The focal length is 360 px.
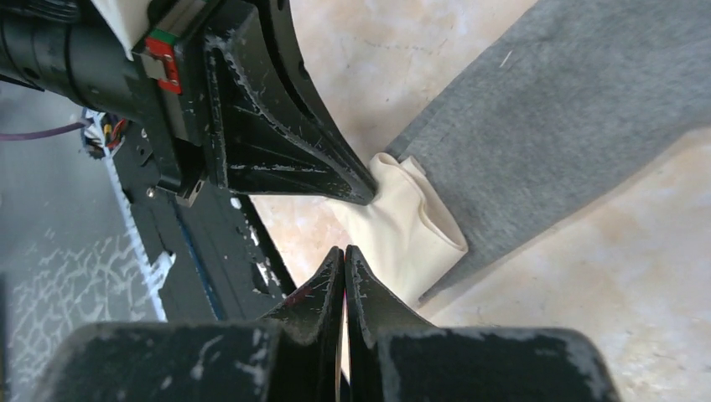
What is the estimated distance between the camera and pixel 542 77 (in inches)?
7.19

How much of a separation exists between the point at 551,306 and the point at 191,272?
0.834 ft

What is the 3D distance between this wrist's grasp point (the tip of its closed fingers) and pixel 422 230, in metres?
0.051

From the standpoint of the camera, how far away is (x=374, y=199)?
0.208 m

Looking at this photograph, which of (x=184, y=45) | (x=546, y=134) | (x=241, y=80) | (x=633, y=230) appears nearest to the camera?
(x=184, y=45)

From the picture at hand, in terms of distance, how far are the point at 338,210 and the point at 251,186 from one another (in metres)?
0.057

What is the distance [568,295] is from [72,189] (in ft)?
1.576

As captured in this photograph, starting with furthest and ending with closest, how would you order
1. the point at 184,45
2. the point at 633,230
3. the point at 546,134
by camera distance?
the point at 546,134 > the point at 633,230 > the point at 184,45

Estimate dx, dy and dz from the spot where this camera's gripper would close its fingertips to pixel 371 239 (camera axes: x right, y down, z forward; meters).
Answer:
(0.012, 0.000, 0.055)

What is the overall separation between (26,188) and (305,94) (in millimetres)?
494

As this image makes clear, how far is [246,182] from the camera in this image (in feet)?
0.637

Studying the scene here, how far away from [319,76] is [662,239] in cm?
21.3

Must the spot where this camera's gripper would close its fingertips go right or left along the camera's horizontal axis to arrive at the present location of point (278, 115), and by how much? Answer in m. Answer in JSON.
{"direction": "left", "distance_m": 0.027}

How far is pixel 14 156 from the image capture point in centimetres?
48.3

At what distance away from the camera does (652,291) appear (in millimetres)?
154

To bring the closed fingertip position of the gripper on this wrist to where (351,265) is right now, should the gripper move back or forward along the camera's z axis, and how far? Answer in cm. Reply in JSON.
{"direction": "back", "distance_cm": 3.0}

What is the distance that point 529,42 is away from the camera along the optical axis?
7.36 inches

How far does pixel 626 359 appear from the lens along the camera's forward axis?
0.156 m

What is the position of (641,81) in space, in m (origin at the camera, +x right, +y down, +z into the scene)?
(0.130, -0.055, 0.162)

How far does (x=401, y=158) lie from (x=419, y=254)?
5.8 cm

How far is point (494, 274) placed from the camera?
7.31 inches

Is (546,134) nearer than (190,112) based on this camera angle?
No

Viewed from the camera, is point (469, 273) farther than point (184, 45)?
Yes

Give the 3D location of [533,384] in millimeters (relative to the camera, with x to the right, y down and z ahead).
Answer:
(15, 15, 30)

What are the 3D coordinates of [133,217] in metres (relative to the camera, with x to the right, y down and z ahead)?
(-0.208, 0.013, 0.337)

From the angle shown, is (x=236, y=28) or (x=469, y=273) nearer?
(x=236, y=28)

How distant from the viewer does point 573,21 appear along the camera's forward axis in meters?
0.178
